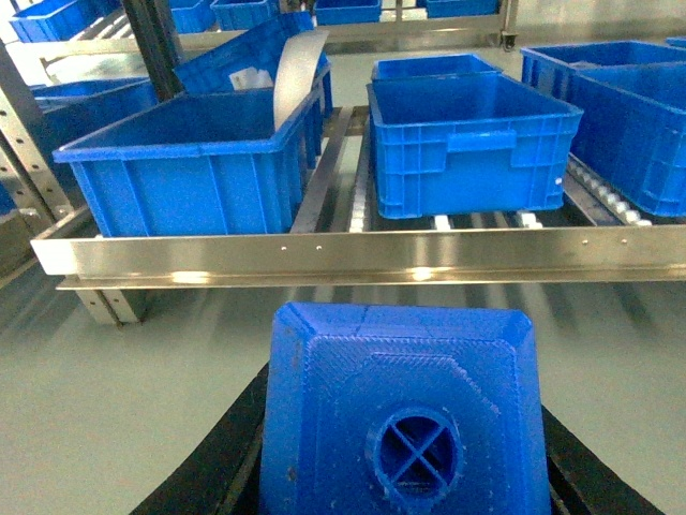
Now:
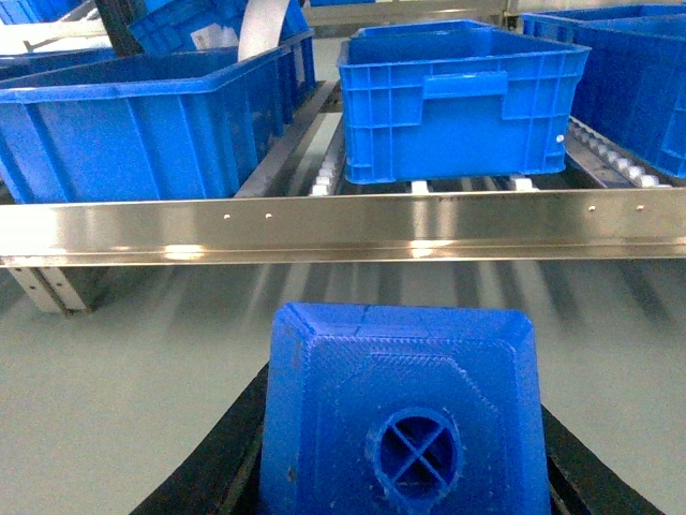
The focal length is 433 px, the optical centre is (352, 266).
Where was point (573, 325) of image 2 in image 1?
[571, 333]
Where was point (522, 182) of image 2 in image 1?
[527, 217]
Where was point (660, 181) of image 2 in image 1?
[642, 217]
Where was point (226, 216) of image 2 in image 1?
[283, 247]
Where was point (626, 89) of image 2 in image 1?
[613, 135]
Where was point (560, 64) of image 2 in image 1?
[558, 124]
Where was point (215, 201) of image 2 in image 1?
[276, 235]
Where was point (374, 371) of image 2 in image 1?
moved
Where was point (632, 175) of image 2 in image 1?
[619, 210]
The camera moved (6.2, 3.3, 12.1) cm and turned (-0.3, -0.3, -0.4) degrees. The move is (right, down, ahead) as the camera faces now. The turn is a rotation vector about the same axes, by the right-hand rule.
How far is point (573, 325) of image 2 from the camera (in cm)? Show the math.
Same point in image 1: (571, 333)
Lens distortion: small
Corrected for the turn = (571, 333) rotated by (0.3, 0.3, 0.4) degrees = (573, 332)
Parallax in y = 332 - 325 = 7 px, too small to triangulate
Depth ~ 85.7 cm
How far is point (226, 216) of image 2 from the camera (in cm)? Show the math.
Same point in image 1: (283, 247)
Lens distortion: small
Corrected for the turn = (283, 247) rotated by (0.3, 0.3, 0.4) degrees = (285, 244)
Parallax in x = 285 - 226 = 59 px
Pixels from centre = 285 - 352 = -67 px
Depth = (focal length * move right - pixels from centre * move ahead) / parallax = (433 * 6.2 - (-67) * 12.1) / 59 = (2684.6 - (-810.7)) / 59 = 3495.3 / 59 = 59.2 cm
